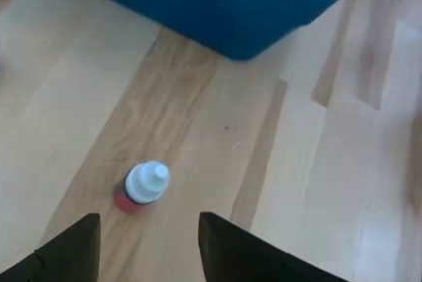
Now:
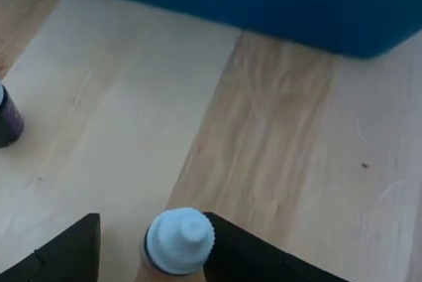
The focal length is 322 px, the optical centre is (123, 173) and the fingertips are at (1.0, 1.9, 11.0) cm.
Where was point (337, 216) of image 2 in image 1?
[204, 156]
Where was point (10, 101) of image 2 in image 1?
out of view
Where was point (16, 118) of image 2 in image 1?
out of view
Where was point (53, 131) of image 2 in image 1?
[20, 77]
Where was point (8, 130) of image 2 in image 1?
out of view
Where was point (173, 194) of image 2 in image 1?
[103, 130]
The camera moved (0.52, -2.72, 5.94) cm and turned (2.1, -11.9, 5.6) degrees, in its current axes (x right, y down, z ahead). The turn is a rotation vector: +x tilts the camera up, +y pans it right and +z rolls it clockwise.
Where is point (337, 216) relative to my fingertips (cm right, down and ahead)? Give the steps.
Same point in image 1: (204, 156)
Lens distortion: small
Without the rotation = (204, 156) rotated by (-2.1, 11.9, -5.6) degrees = (278, 155)
Parallax in y = 155 − 216 = -61 px
Pixels from centre = 155 − 173 = -18 px
Depth = (focal length × move down − pixels from centre × move ahead) ÷ parallax = (322 × (-2.72) − (-18) × 5.94) ÷ (-61) = (-875.84 − (-106.92)) ÷ (-61) = -768.92 ÷ (-61) = 12.6 cm
Right of the camera = (x − centre x) × depth ÷ focal length = (337 − 123) × 12.6 ÷ 322 = 8.4 cm
Down from the camera = (y − centre y) × depth ÷ focal length = (216 − 173) × 12.6 ÷ 322 = 1.7 cm
From the fingertips = (right, down, depth) − fingertips = (8.4, 1.7, 12.6) − (1.0, 1.9, 11.0) = (7.4, -0.2, 1.6) cm
Between the fingers? no
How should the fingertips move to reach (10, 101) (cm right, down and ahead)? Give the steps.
Same point in image 1: out of view, so can't triangulate
Estimated depth ≈ 11.9 cm
Right of the camera = (x − centre x) × depth ÷ focal length = (10 − 123) × 11.9 ÷ 322 = -4.2 cm
Down from the camera = (y − centre y) × depth ÷ focal length = (101 − 173) × 11.9 ÷ 322 = -2.7 cm
From the fingertips = (right, down, depth) − fingertips = (-4.2, -2.7, 11.9) − (1.0, 1.9, 11.0) = (-5.2, -4.6, 0.9) cm
Between the fingers? no
